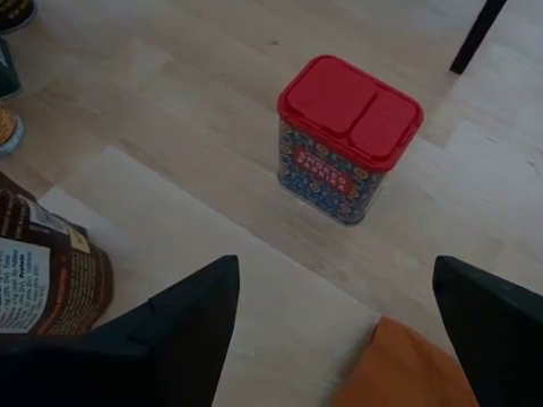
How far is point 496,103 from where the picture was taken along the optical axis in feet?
0.923

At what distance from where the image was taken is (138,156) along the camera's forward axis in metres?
0.264

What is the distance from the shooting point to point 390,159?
0.566ft

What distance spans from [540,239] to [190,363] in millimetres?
258

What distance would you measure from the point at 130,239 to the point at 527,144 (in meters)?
0.294

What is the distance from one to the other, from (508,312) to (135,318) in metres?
0.071

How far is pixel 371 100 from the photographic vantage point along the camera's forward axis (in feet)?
0.600

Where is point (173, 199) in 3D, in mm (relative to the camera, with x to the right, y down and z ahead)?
(-64, -3, 251)

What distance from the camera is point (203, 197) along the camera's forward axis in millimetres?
251

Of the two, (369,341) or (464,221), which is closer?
(369,341)

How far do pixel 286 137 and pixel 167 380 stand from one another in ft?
0.500

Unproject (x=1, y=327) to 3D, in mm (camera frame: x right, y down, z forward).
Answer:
(-107, 49, 156)

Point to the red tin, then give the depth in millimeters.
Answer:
(347,138), 176 millimeters

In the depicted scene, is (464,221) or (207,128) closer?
(464,221)

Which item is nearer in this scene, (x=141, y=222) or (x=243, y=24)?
(x=141, y=222)

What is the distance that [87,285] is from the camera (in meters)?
0.204

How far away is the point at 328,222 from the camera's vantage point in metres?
0.243

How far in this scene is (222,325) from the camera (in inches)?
3.54
